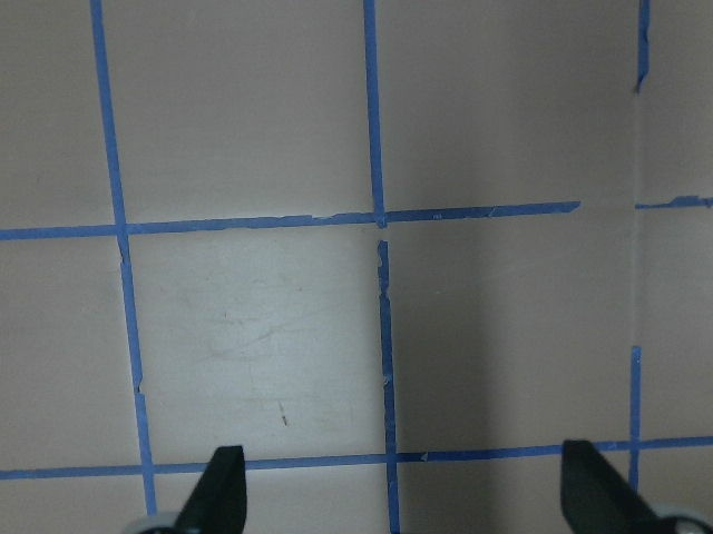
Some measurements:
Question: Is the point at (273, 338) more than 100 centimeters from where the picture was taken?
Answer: No

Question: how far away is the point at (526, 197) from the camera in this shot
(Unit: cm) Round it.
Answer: Around 48 centimeters

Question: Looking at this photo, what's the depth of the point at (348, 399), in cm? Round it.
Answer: Around 50 centimeters

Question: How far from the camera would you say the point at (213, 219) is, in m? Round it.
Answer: Around 0.48 meters

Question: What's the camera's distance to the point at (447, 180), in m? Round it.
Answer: Around 0.48 meters

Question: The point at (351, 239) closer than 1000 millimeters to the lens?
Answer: Yes

